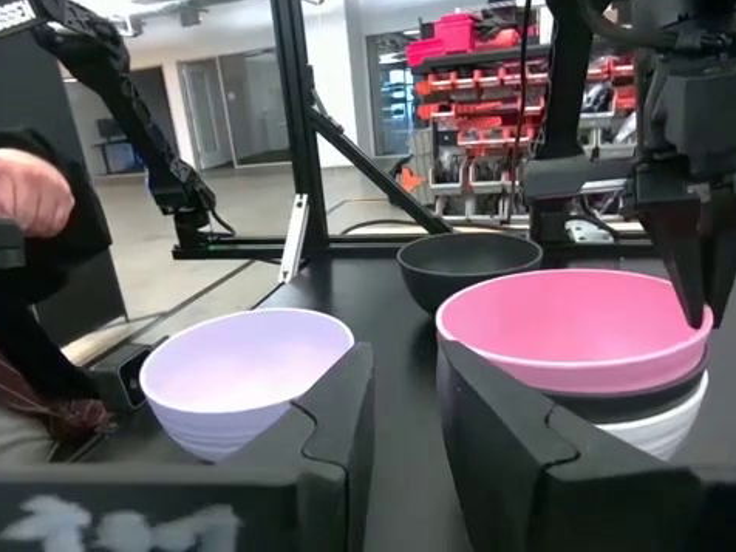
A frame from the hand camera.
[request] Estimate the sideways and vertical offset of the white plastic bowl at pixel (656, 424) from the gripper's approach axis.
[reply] right 143mm, then down 105mm
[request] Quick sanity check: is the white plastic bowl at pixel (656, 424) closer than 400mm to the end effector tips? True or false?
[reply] true
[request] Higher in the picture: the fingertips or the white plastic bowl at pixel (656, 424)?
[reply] the fingertips
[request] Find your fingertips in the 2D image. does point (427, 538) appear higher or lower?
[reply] lower
